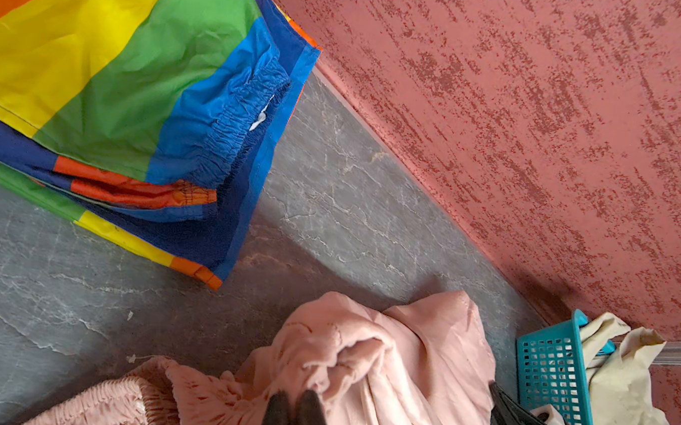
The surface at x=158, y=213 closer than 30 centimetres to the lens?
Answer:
yes
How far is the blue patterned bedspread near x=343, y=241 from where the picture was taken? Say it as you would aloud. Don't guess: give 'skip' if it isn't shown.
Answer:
skip
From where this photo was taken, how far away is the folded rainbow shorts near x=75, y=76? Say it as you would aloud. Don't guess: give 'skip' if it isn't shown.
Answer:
twenty-two centimetres
